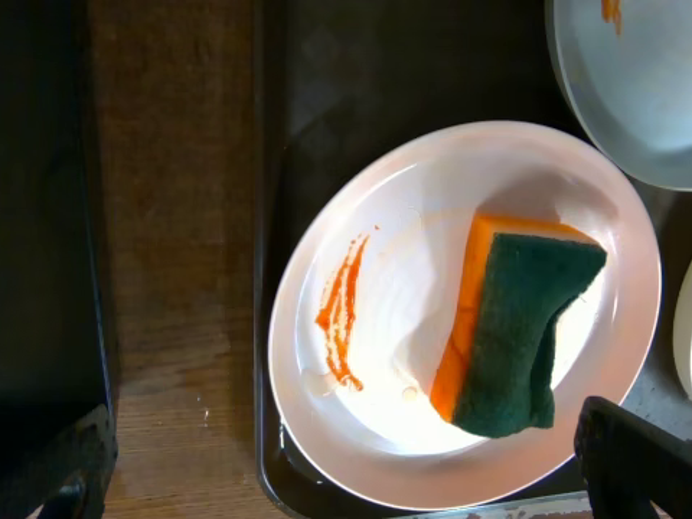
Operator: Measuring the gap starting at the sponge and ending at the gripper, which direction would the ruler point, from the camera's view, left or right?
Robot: Left
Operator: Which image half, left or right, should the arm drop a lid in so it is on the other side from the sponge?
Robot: Left
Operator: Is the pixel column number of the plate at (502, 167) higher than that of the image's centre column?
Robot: Yes
